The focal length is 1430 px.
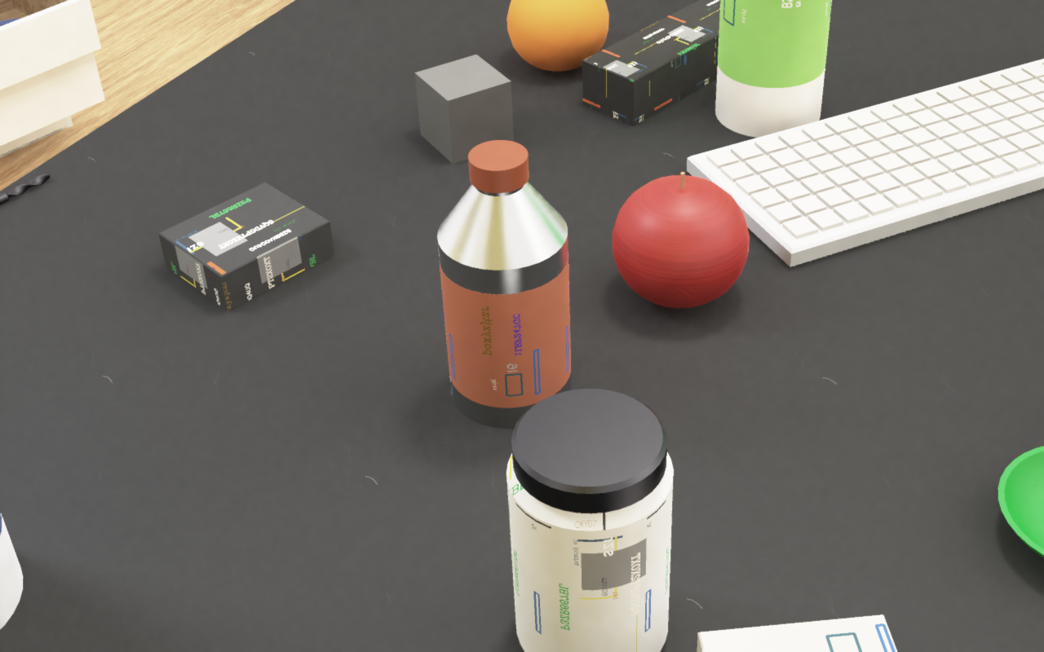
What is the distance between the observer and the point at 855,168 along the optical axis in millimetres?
948

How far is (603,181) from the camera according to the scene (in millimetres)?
980

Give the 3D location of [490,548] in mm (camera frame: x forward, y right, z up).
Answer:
(710, -16, -110)

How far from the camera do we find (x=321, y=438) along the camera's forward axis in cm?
78.0

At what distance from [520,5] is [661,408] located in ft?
1.350

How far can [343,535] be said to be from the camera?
0.721m

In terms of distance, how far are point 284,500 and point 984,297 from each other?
0.432 metres

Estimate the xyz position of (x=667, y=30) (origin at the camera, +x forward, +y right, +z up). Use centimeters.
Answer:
(107.6, 11.0, 22.3)

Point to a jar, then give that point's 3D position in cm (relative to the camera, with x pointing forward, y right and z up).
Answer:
[590,524], at (57.6, 2.8, -8.0)

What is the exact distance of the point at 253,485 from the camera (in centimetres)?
75.3

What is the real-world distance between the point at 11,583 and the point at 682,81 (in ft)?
1.980

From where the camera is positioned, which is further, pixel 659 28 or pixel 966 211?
pixel 659 28

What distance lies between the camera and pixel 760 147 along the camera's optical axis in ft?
3.203

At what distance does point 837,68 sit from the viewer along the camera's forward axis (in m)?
1.096

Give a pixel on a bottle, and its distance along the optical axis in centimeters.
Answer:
[504,290], 72.4 centimeters

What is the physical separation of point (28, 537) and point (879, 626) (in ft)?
1.384

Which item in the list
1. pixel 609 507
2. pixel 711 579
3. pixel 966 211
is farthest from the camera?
pixel 966 211

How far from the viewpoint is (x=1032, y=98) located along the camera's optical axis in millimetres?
1014

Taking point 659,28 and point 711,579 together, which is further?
point 659,28
